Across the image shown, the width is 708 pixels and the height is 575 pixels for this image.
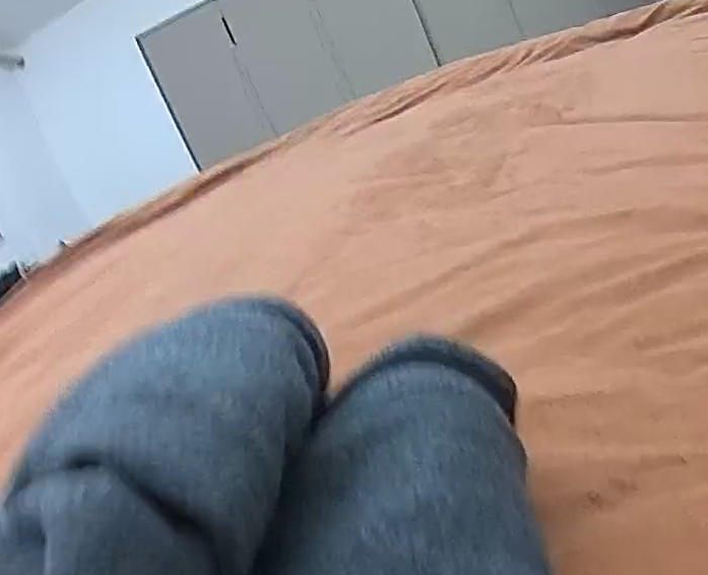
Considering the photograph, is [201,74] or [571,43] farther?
[201,74]

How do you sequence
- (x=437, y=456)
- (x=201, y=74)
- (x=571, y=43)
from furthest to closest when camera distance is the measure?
(x=201, y=74), (x=571, y=43), (x=437, y=456)

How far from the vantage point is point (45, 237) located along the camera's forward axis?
3103mm

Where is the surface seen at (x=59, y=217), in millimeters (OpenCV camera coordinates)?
(-1336, -357, 3268)

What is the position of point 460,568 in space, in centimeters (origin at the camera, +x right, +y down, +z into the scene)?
(2.5, 6.8, 17.4)

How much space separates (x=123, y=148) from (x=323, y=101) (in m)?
0.949

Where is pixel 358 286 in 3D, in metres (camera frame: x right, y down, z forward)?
(0.003, 0.000, 0.513)

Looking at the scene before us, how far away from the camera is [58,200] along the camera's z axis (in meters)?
3.325

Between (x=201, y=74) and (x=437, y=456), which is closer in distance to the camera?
(x=437, y=456)

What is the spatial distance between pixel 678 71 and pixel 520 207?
0.322m

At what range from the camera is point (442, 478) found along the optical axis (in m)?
0.196

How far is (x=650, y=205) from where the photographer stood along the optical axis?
0.435m

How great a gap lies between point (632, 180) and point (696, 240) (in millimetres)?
120

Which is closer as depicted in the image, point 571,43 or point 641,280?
point 641,280

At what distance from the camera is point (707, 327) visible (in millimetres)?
311

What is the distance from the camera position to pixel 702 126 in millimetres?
533

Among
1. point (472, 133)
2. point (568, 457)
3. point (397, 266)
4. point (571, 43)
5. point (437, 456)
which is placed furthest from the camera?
point (571, 43)

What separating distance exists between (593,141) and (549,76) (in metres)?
0.332

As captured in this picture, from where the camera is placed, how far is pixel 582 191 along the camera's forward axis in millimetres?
498

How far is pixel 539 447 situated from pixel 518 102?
600mm

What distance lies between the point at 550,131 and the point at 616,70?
210 mm

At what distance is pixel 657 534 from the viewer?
0.225 metres

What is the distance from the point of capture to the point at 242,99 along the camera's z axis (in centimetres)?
320.5
